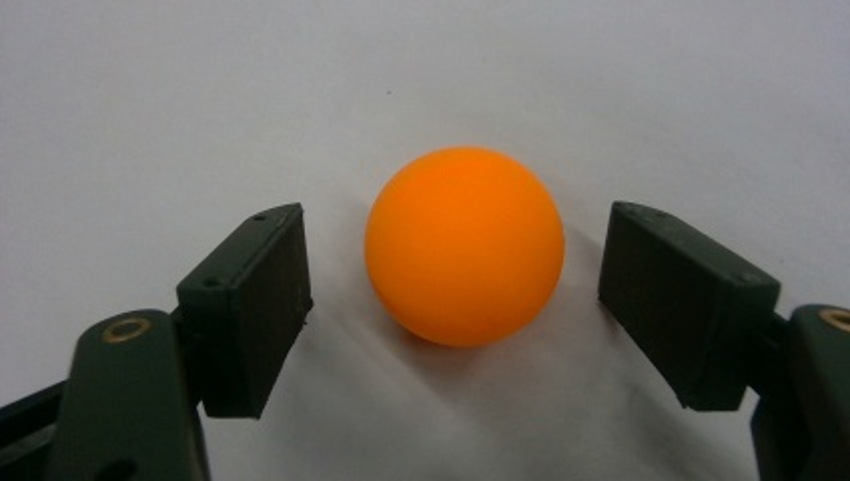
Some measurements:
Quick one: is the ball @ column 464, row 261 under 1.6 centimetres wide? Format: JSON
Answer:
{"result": false}
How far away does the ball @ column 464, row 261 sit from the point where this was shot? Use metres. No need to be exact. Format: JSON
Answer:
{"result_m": 0.08}
